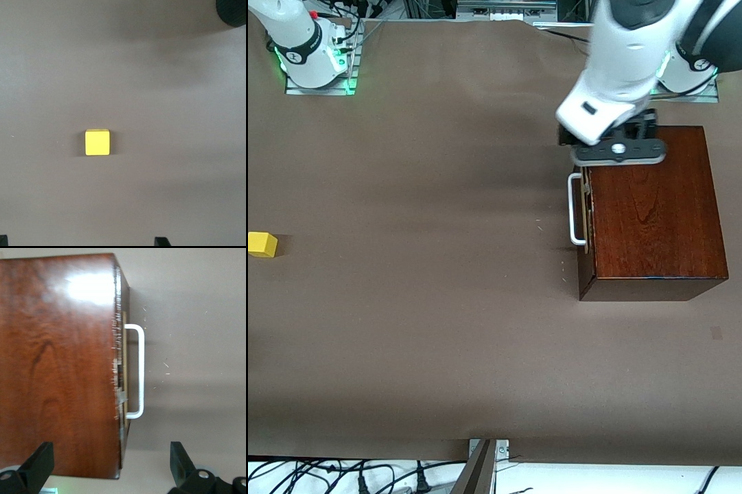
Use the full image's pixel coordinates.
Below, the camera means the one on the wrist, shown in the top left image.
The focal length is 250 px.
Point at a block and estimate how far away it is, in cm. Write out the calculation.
Position in the image: (98, 142)
Endpoints: (97, 129), (97, 155)
Span in pixels = 155 - 129 = 26 px
Real span ≈ 5.3 cm
Depth = focal length * real span / span in pixels = 250 * 5.3 / 26 = 51.0 cm
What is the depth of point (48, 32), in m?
0.511
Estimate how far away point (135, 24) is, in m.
0.509
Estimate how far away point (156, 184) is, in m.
0.585
